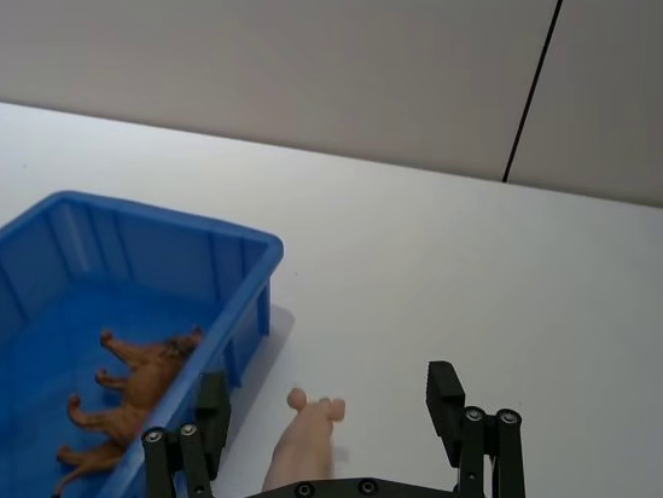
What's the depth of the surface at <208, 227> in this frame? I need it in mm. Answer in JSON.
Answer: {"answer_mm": 313}
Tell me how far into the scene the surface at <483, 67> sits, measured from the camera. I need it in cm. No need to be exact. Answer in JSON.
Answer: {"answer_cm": 47}
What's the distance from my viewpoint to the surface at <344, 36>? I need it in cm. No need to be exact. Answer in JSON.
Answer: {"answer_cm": 49}
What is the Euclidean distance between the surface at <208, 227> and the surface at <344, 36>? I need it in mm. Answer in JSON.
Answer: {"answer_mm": 283}
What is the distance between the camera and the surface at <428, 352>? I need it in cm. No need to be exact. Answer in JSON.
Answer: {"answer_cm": 33}
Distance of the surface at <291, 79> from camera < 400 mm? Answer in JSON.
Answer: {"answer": false}
